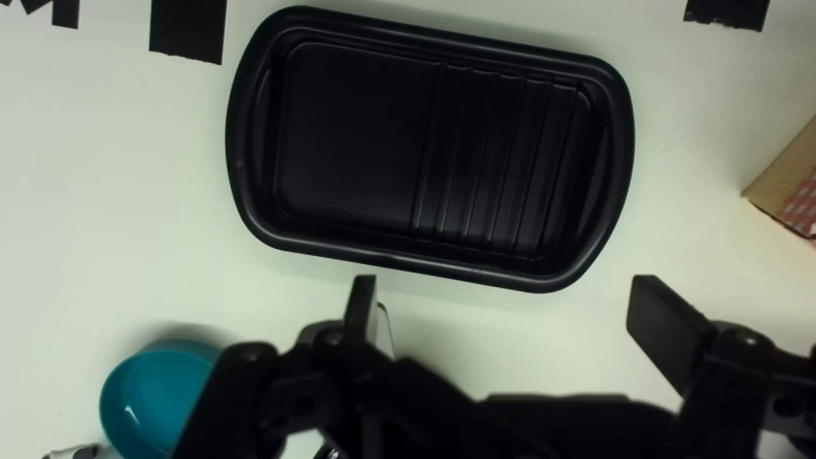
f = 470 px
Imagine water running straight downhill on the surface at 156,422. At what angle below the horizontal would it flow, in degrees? 3
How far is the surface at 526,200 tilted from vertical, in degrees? 89
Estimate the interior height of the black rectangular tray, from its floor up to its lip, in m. 0.027
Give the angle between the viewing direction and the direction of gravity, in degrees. 14
